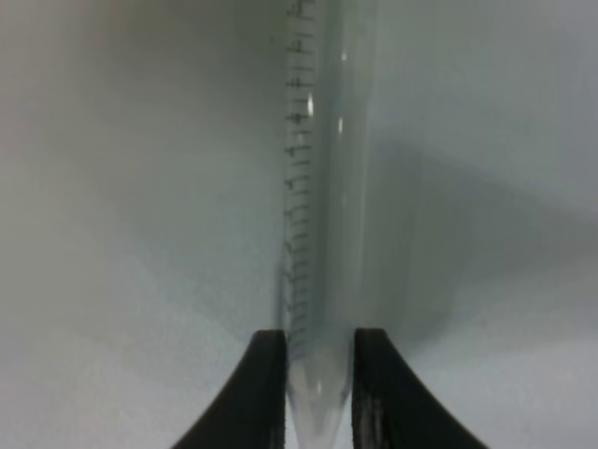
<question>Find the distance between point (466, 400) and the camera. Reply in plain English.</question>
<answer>The camera sees point (466, 400) at a depth of 12.7 cm.</answer>
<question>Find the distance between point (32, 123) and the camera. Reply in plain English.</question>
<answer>The camera sees point (32, 123) at a depth of 12.7 cm.</answer>
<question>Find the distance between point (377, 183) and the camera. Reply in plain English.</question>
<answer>The camera sees point (377, 183) at a depth of 12.1 cm.</answer>
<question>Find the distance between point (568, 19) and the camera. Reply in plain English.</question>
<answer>The camera sees point (568, 19) at a depth of 11.1 cm.</answer>
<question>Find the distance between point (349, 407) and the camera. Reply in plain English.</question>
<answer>The camera sees point (349, 407) at a depth of 13.3 cm.</answer>
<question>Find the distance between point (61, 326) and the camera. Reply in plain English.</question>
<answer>The camera sees point (61, 326) at a depth of 13.5 cm.</answer>
